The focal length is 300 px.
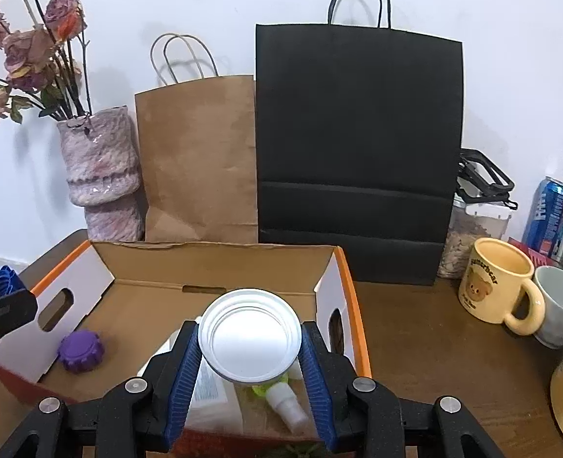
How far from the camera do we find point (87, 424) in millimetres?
52

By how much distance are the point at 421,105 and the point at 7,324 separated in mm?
404

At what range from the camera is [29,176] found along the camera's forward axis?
1.785 ft

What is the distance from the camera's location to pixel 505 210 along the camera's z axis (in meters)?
0.325

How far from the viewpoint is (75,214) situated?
0.568 meters

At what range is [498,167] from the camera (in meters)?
0.407

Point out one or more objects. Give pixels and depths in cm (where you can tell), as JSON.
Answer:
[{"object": "green bottle", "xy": [276, 390], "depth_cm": 21.0}, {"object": "grey cup", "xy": [557, 303]}, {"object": "purple cap", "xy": [81, 350], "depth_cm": 23.2}, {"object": "white round lid", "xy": [251, 335], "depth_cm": 11.0}, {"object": "yellow bear mug", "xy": [494, 293], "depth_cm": 28.9}]

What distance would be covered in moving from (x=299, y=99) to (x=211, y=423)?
0.324 metres

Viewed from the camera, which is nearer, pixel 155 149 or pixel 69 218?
pixel 155 149

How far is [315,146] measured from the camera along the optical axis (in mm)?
341

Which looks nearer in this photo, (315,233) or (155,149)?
(315,233)

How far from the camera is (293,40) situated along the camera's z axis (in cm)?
29.6

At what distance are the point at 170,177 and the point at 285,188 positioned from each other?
7.44 inches

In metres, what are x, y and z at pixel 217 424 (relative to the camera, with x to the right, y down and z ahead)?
(-0.036, 0.118, 0.150)

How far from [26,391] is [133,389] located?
0.217 m

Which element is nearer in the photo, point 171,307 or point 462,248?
point 171,307

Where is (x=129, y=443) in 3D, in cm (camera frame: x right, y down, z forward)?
(-3.1, 4.5, 4.5)

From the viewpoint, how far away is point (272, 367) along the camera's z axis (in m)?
0.102
